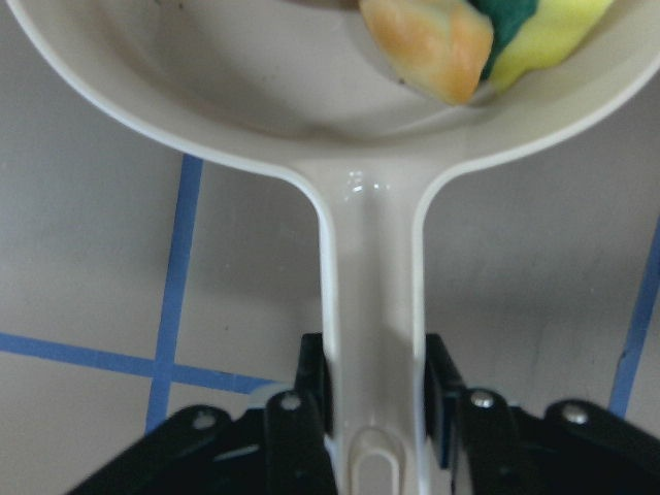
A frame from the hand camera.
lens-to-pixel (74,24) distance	14.9 centimeters
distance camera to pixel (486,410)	10.3 centimeters
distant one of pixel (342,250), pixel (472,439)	pixel (342,250)
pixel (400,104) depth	18.5 centimeters
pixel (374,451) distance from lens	13.6 centimeters
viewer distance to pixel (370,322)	14.2 centimeters
